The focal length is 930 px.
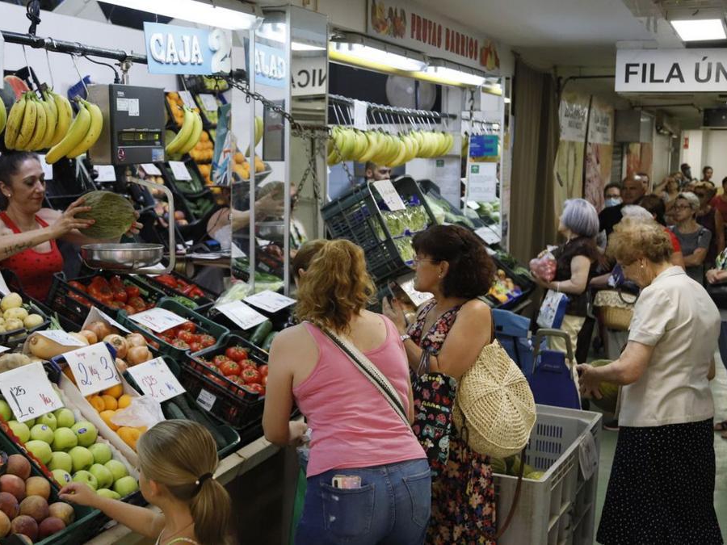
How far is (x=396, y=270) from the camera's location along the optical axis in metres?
5.58

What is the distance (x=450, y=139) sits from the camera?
26.8 ft

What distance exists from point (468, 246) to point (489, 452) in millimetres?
662

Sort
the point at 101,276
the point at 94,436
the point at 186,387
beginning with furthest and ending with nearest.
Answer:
the point at 101,276, the point at 186,387, the point at 94,436

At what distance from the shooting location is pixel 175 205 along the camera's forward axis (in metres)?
6.15

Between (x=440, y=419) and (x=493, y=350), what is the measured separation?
0.29 m

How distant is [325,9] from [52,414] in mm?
3301

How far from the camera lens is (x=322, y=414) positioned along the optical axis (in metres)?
2.58

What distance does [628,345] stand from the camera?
3.59m

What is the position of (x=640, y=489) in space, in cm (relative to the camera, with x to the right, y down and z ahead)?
(109, 86, 371)

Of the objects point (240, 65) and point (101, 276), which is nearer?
point (101, 276)

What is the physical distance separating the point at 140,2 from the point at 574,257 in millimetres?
3432

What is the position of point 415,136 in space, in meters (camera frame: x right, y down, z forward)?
(0.42, -1.09, 7.47)

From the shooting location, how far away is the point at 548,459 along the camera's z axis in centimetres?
391

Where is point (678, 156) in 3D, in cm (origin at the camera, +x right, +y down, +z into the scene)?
(924, -342, 2772)

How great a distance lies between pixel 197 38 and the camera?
4.28 metres

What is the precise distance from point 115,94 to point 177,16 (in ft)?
1.45

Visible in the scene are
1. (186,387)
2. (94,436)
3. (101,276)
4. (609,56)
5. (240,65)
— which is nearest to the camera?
(94,436)

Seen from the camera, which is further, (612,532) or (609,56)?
(609,56)

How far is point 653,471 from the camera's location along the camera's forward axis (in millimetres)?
3679

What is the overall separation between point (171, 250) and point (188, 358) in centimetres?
90

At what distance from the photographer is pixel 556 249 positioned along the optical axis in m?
6.31

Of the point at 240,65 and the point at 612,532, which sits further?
the point at 240,65
